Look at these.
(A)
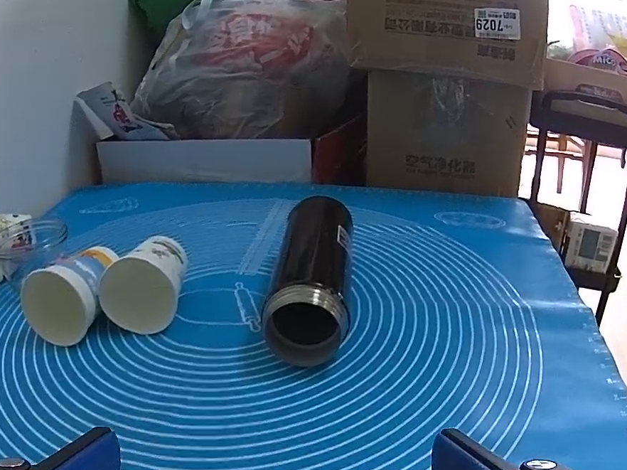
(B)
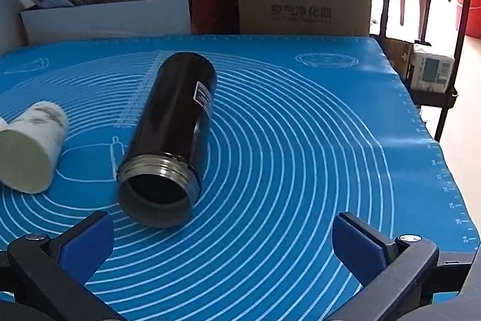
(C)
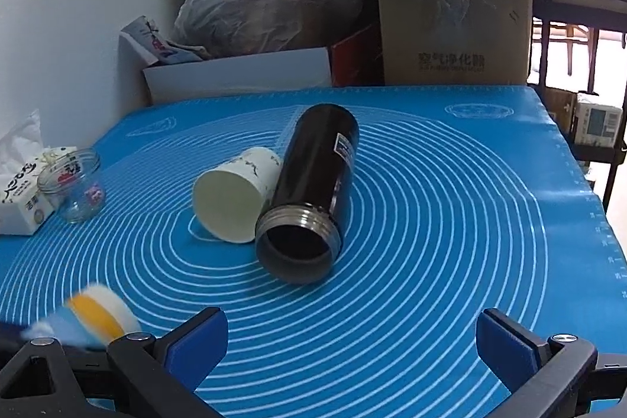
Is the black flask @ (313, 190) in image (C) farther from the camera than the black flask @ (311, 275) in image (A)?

no

